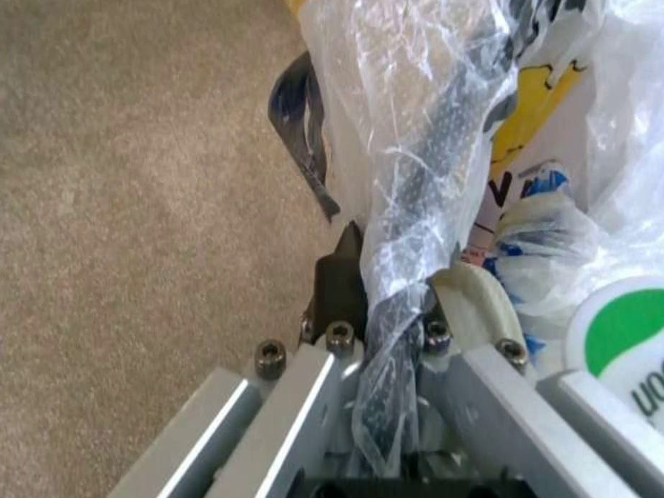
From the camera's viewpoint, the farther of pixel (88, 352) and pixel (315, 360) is pixel (88, 352).
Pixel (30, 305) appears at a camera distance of 344 millimetres.
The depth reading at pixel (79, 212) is 389 millimetres.
